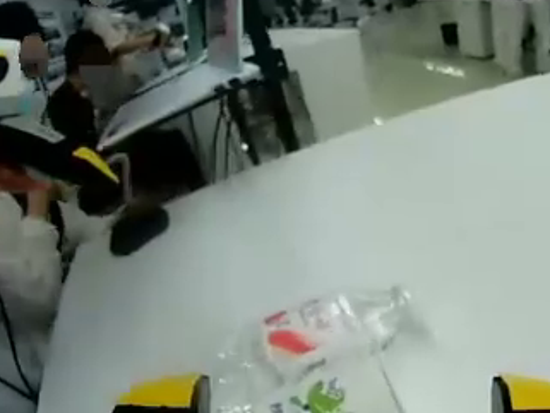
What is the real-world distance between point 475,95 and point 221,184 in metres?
0.50

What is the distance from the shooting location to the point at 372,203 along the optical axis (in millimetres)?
408

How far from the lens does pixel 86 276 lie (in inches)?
18.51

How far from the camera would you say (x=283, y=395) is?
0.608 feet

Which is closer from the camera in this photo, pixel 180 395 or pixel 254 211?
pixel 180 395

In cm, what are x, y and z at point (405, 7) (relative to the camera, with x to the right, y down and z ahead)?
(171.8, -285.5, 434.4)

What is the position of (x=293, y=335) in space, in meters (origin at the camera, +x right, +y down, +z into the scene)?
(0.010, 0.081, 0.218)

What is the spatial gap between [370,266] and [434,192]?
134mm

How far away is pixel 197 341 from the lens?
31.3cm

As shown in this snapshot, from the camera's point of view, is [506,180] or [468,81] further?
[468,81]

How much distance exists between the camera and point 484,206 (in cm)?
33.9

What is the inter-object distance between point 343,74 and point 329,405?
1.89m

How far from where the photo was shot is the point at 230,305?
13.39 inches

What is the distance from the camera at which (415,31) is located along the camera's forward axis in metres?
4.25

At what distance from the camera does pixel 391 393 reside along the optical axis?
0.519ft

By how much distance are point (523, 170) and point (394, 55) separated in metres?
4.47

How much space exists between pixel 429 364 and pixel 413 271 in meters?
0.10

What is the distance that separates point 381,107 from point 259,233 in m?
2.68

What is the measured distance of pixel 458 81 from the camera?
290.9 cm

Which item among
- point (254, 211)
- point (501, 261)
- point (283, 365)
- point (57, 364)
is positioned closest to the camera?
point (283, 365)

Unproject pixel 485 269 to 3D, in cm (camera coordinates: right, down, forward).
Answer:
(18.0, 5.5, 27.2)

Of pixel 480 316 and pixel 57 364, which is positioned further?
pixel 57 364

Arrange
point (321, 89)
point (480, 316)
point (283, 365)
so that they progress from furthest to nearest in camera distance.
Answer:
point (321, 89) > point (480, 316) > point (283, 365)
